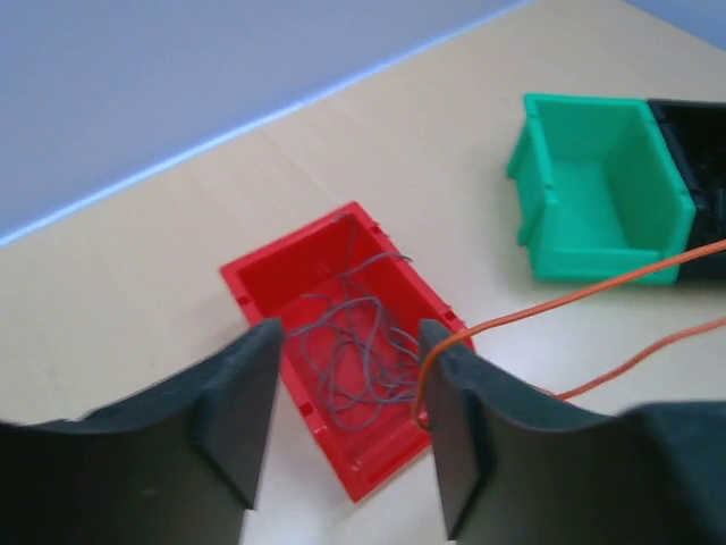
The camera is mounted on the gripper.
If you measured straight from the surface at (298,324) to the surface at (431,206) with a ruler, what would you get in inches? Answer in JSON.
=> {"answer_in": 7.3}
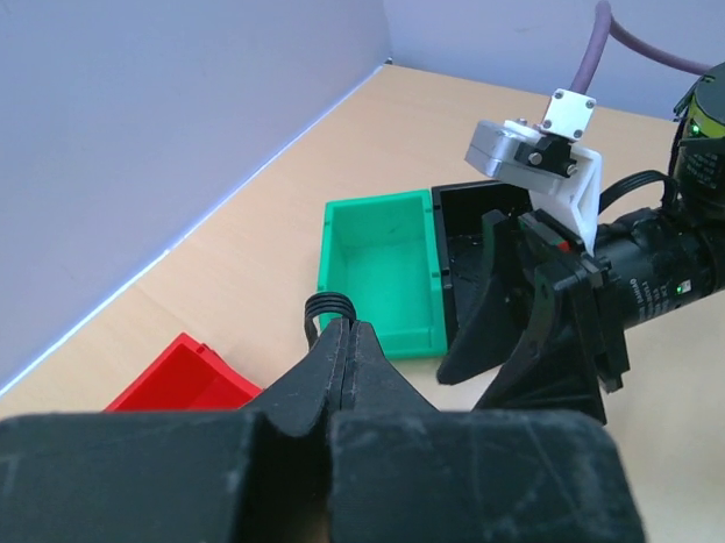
If you measured straight from the surface at (28,26) to the surface at (190,318) with a ruler, what would you get in inches? Answer in JSON.
=> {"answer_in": 13.1}
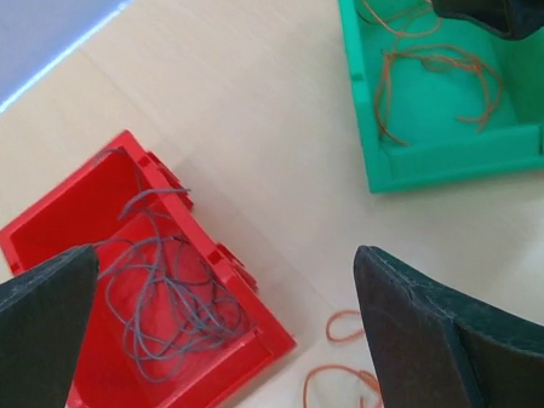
If you measured straight from the surface at (374,72) to the red bin @ (47,234) with a ruler, what would you get in inches? Answer in JSON.
=> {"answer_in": 11.1}
